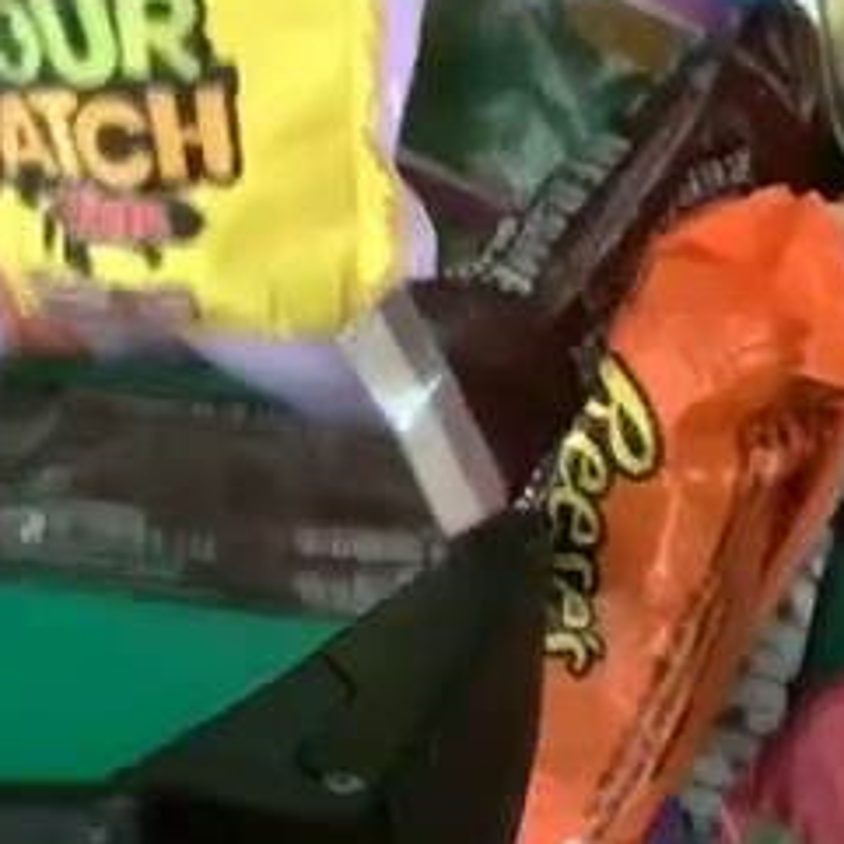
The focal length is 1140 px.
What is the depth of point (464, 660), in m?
0.07
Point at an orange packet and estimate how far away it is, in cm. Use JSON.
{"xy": [688, 495], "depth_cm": 10.5}
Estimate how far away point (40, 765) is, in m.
0.15
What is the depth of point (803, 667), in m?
0.13
